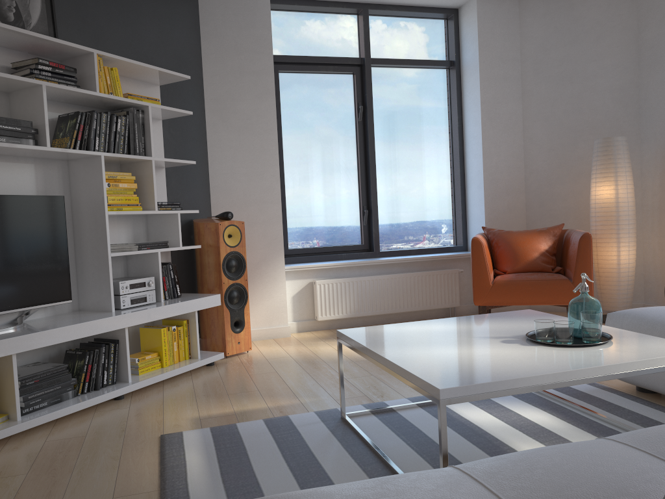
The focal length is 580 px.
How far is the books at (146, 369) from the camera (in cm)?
369.9
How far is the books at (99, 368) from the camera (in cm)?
337.5
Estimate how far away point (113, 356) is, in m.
3.427
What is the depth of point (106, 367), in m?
3.362
